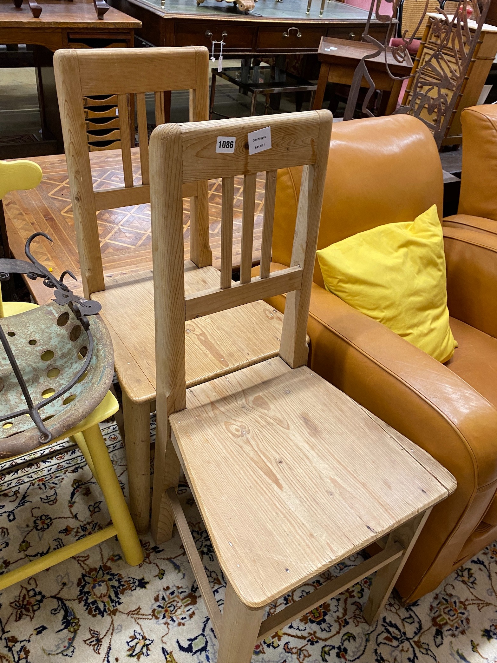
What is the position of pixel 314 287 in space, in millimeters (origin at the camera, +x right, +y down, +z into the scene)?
(175, -117, 1327)

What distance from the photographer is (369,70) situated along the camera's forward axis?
2712 mm

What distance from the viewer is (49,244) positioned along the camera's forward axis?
163cm

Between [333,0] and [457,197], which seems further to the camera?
[333,0]

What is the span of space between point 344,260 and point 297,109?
319 centimetres

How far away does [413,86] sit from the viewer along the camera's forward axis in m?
2.02

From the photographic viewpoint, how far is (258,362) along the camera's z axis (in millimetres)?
1174

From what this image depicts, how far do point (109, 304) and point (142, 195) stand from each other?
28 centimetres

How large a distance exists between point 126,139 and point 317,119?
1.62ft

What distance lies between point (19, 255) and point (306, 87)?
2664 millimetres

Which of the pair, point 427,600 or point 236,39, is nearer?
point 427,600

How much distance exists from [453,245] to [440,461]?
838 millimetres

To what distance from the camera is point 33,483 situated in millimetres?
1467

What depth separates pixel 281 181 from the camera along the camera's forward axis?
49.7 inches

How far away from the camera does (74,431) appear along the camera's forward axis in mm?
969

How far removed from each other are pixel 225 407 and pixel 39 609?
70 cm

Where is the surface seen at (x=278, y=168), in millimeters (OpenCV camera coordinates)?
(54, -293, 900)

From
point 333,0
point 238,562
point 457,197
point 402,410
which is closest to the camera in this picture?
point 238,562

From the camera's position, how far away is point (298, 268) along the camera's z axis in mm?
1046

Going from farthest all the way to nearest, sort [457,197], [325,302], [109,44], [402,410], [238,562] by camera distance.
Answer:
[109,44], [457,197], [325,302], [402,410], [238,562]

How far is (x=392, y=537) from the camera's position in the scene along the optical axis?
1115mm

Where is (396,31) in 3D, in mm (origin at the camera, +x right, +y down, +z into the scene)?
(1151, -2329, 3887)

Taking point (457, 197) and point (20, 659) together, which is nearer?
point (20, 659)
